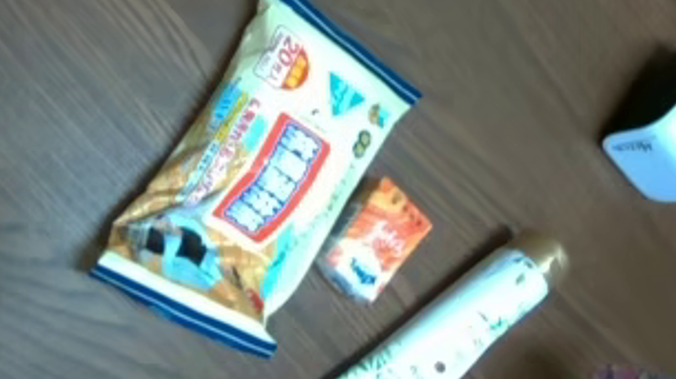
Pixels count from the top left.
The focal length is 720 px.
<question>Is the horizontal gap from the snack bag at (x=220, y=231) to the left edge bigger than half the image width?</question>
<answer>No</answer>
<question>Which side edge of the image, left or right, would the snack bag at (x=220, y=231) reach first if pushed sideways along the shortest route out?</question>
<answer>Left</answer>
